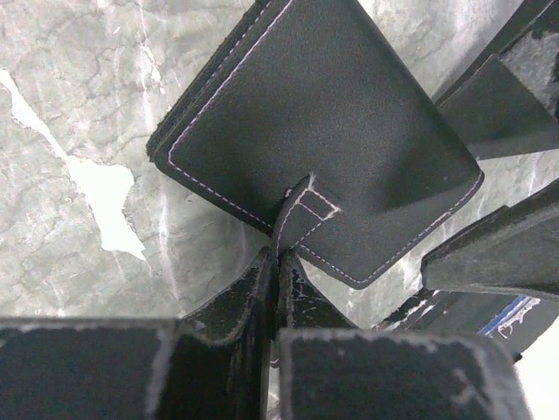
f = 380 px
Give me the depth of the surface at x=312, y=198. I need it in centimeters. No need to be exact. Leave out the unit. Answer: 13
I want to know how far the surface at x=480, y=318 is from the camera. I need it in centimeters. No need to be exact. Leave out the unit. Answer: 23
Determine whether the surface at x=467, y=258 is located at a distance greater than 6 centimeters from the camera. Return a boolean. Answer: true
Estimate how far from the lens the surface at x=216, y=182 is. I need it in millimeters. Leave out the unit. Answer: 117
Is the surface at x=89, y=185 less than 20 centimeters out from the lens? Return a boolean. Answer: true
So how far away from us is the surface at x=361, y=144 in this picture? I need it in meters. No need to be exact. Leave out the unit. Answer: 0.13
